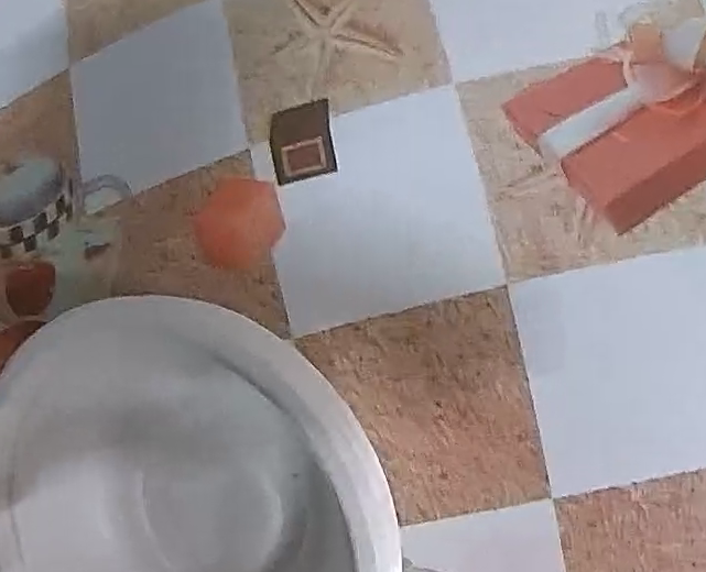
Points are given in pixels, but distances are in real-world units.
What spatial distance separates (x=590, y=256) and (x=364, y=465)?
0.296ft

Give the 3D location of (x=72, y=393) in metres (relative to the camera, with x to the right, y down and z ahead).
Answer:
(-0.083, 0.028, 0.188)

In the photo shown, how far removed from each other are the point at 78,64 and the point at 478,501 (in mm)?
212

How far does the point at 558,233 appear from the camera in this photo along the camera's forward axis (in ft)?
0.617

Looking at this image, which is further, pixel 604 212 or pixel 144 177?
pixel 144 177

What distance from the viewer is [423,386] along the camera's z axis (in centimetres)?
19.6

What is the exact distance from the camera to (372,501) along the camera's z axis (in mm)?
145

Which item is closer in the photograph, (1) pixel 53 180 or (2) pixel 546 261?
(2) pixel 546 261

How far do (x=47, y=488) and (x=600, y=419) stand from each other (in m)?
0.170

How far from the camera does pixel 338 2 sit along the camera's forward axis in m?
0.209

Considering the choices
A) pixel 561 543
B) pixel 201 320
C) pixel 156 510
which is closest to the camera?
pixel 201 320

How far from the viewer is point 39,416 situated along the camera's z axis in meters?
0.183

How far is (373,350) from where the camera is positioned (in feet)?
0.658

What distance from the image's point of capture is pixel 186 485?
0.705ft

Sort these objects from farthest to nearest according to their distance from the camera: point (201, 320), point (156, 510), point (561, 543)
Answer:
1. point (156, 510)
2. point (561, 543)
3. point (201, 320)

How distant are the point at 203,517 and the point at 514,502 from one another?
102 mm

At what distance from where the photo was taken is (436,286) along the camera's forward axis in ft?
0.645

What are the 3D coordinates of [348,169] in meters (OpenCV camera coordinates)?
(-0.002, -0.036, 0.205)

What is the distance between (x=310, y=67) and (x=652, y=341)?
0.133 meters

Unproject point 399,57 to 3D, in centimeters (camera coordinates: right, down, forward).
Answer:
(1.3, -7.2, 20.2)

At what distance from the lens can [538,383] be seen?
187 millimetres

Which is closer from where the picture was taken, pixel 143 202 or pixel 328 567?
pixel 328 567

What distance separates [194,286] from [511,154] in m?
0.106
